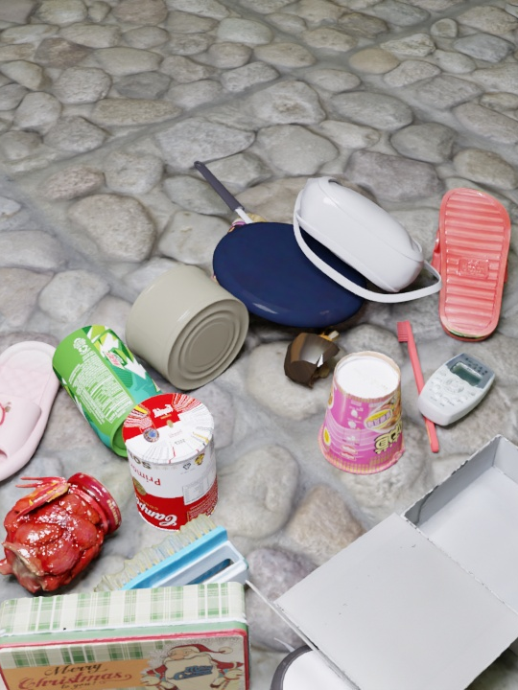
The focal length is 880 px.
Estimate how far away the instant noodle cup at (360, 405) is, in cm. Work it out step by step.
Endpoints: (361, 351), (360, 474)
Physical size ≈ 13.4 cm
Size in pixels = √((361 - 360)² + (474 - 351)²) = 123 px
Distance = focal length · physical size / size in pixels = 880 · 13.4 / 123 = 95.9 cm
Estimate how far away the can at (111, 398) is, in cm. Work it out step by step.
Endpoints: (54, 354), (126, 455)
Physical size ≈ 13.8 cm
Size in pixels = √((126 - 54)² + (455 - 354)²) = 124 px
Distance = focal length · physical size / size in pixels = 880 · 13.8 / 124 = 97.9 cm
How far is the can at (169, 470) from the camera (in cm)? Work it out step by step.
Endpoints: (169, 393), (169, 530)
Physical size ≈ 13.8 cm
Size in pixels = 530 - 393 = 137 px
Distance = focal length · physical size / size in pixels = 880 · 13.8 / 137 = 88.6 cm
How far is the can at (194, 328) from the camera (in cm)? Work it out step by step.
Endpoints: (142, 290), (229, 366)
Physical size ≈ 13.4 cm
Size in pixels = √((229 - 142)² + (366 - 290)²) = 116 px
Distance = focal length · physical size / size in pixels = 880 · 13.4 / 116 = 101.7 cm
